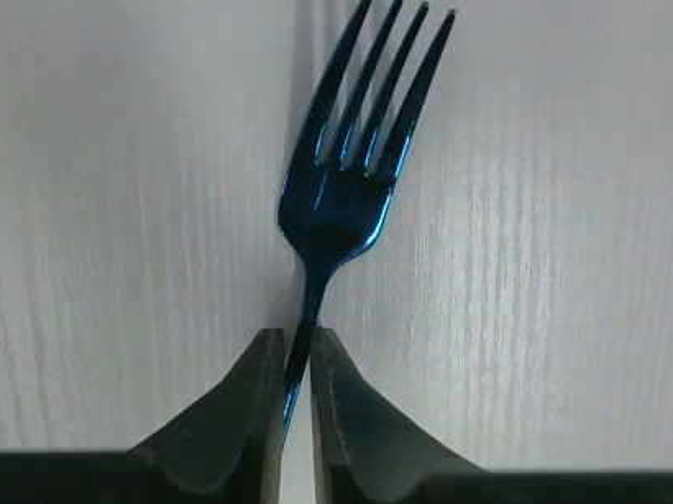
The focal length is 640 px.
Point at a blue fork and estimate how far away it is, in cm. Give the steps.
Position in the image: (337, 196)
Edge pixels: (283, 193), (382, 227)
Size in the image = sqrt((382 - 283)^2 + (227 - 193)^2) = 105 px
Real size ≈ 2.3 cm
Distance = focal length * real size / size in the image = 640 * 2.3 / 105 = 14.0 cm
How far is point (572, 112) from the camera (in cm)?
13.8
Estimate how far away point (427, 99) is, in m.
0.135
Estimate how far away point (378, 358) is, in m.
0.153
